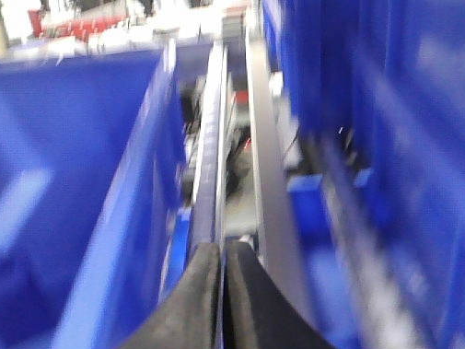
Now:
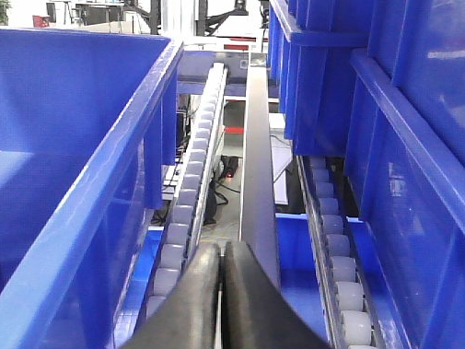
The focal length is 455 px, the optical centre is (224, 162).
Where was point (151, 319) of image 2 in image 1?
on the gripper
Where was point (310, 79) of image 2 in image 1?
[308, 60]
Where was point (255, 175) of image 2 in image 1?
[268, 164]
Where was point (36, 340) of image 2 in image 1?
out of view
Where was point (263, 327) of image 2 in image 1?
on the gripper
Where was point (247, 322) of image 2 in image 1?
on the gripper
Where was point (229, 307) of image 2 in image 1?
on the gripper
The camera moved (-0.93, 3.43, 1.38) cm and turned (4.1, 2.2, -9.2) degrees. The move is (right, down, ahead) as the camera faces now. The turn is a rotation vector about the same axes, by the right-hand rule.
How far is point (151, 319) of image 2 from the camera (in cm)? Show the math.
Match in image 1: it moves with the camera, so can't triangulate
Estimated depth ≈ 7.9 cm
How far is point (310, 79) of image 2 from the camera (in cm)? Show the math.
Match in image 1: (308, 60)
Lens distortion: small
Corrected for the turn = (308, 60) rotated by (-4.1, -2.2, 9.2) degrees = (302, 107)
Parallax in y = 107 - 79 = 28 px
Pixels from centre = 107 - 162 = -55 px
Depth = (focal length × move down - pixels from centre × move ahead) / parallax = (455 × 3.43 - (-55) × 1.38) / 28 = (1560.65 - (-75.9)) / 28 = 1636.55 / 28 = 58.4 cm
